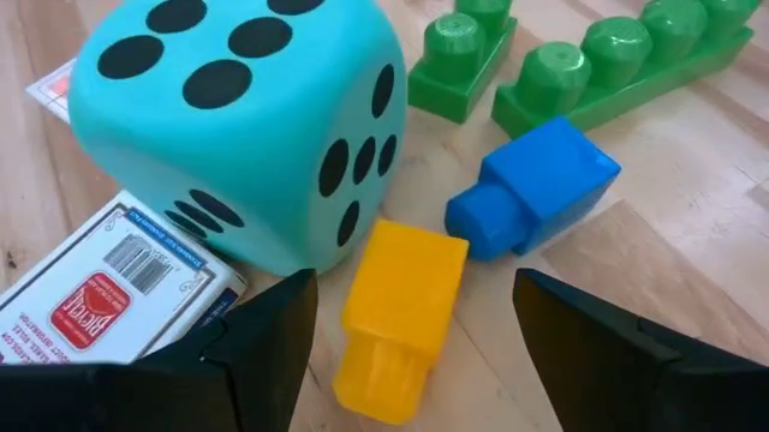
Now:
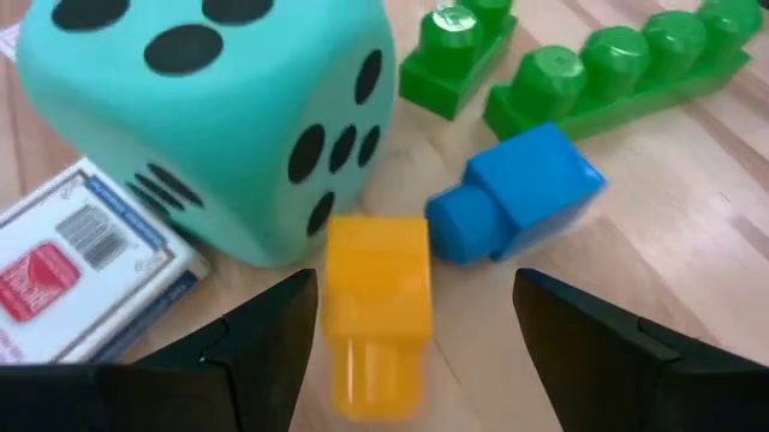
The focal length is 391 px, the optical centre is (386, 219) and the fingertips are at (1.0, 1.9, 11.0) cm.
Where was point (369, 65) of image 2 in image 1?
[383, 80]
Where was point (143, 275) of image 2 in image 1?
[187, 295]
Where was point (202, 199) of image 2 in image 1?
[242, 219]
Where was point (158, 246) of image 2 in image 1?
[198, 267]
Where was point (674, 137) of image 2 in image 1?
[684, 118]
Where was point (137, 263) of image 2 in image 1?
[181, 284]
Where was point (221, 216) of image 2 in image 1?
[259, 234]
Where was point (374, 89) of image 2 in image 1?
[389, 102]
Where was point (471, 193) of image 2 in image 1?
[489, 191]
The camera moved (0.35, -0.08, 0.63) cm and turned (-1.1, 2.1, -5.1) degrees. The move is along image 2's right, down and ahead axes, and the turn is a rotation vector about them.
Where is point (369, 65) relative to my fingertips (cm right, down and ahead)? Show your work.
In image 1: (383, 80)
Lens distortion: small, but the parallax is too slight for a reliable depth
Estimated depth ~ 11.2 cm
Right of the camera = (x - centre x) * depth / focal length = (369 - 386) * 11.2 / 391 = -0.5 cm
Down from the camera = (y - centre y) * depth / focal length = (65 - 219) * 11.2 / 391 = -4.4 cm
From the fingertips = (right, down, depth) - fingertips = (-0.5, -4.4, 11.2) - (1.0, 1.9, 11.0) = (-1.5, -6.3, 0.2) cm
Between the fingers? no
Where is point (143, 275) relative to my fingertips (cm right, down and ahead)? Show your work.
In image 1: (187, 295)
Lens distortion: small, but the parallax is too slight for a reliable depth
Estimated depth ~ 12.6 cm
Right of the camera = (x - centre x) * depth / focal length = (143 - 386) * 12.6 / 391 = -7.8 cm
Down from the camera = (y - centre y) * depth / focal length = (275 - 219) * 12.6 / 391 = 1.8 cm
From the fingertips = (right, down, depth) - fingertips = (-7.8, 1.8, 12.6) - (1.0, 1.9, 11.0) = (-8.8, -0.1, 1.6) cm
Between the fingers? no
